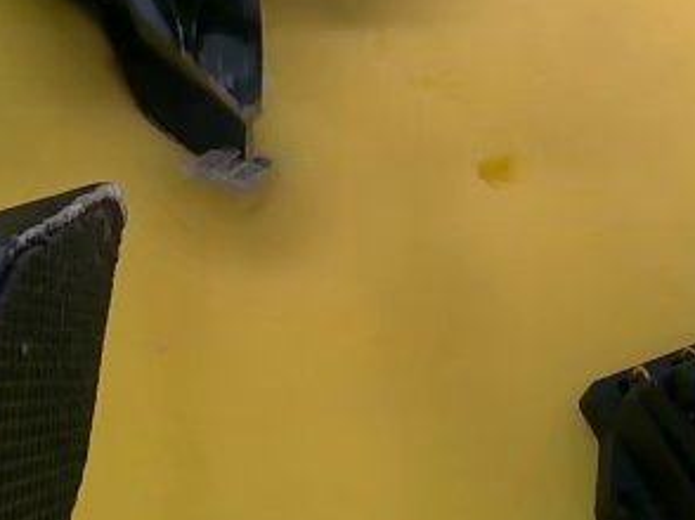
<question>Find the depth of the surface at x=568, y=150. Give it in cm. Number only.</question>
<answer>25.3</answer>
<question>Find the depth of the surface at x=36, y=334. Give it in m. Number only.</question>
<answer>0.079</answer>
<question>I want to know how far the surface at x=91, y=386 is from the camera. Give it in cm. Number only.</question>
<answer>9.4</answer>
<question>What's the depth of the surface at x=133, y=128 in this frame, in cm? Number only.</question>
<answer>23.6</answer>
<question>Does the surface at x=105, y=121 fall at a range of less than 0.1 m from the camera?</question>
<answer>no</answer>
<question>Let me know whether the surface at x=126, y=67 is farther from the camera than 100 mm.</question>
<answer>yes</answer>
